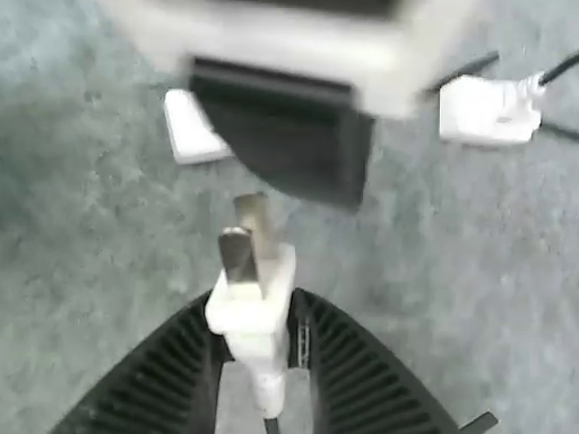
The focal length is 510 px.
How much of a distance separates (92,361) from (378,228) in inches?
5.76

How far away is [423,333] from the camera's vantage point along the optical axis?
260 mm

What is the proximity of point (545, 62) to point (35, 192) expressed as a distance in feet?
0.949

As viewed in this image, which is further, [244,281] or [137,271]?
[137,271]

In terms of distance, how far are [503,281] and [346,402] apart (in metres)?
0.216

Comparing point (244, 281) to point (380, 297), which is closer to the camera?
point (244, 281)

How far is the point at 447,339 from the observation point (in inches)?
10.35

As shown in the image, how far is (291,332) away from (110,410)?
45mm

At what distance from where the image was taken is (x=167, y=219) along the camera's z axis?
235 mm

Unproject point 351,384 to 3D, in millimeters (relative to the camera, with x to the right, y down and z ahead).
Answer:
(11, 31, 94)

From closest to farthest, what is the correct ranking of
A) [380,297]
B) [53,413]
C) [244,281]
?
[244,281]
[53,413]
[380,297]

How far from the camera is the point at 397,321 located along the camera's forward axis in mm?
257

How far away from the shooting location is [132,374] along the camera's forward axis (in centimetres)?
9.4

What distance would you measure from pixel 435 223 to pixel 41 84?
201 mm

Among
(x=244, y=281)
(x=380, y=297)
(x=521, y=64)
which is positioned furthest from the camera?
(x=521, y=64)

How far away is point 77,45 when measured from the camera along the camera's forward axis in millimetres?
234

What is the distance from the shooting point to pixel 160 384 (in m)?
0.093

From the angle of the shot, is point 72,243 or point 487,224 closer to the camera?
point 72,243

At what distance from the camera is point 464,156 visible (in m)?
0.282

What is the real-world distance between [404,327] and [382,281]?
2.5 centimetres

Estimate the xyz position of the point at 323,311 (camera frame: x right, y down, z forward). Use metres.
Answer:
(0.008, 0.022, 0.119)

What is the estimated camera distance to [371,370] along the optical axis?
0.317ft

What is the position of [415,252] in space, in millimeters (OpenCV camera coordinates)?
(66, 19, 265)
